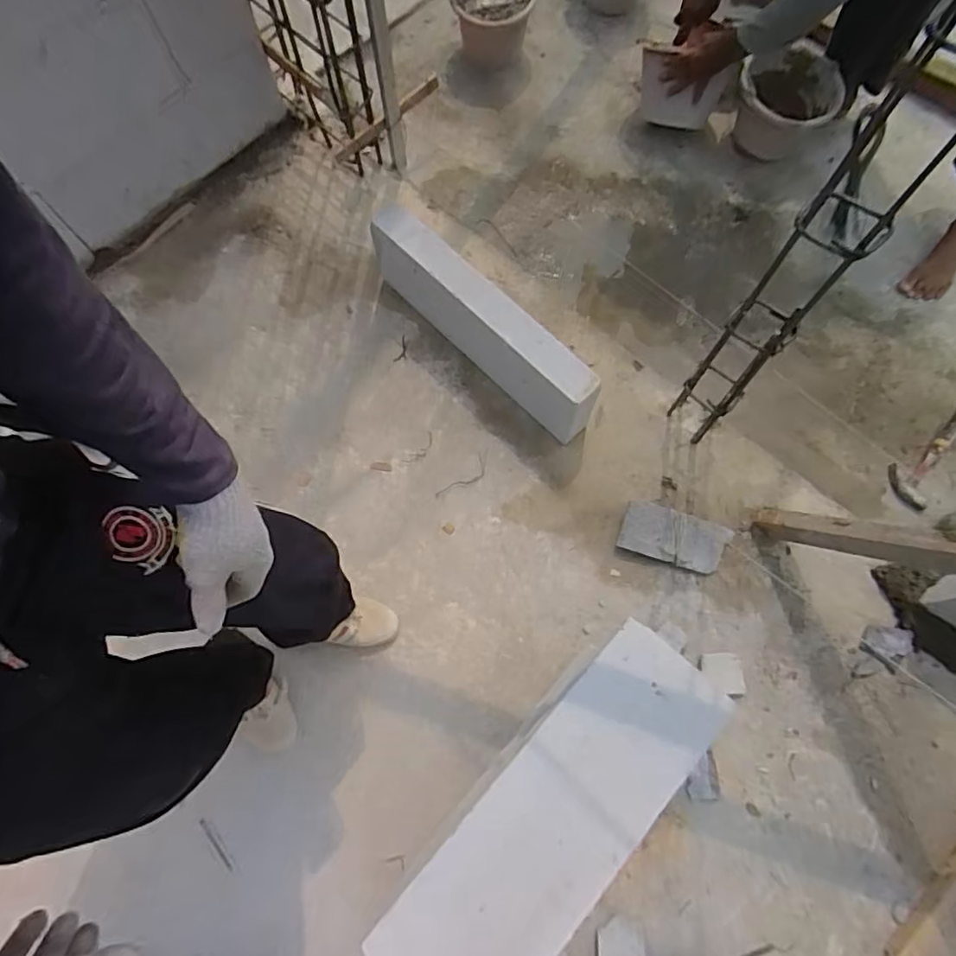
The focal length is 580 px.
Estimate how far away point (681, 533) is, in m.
1.120
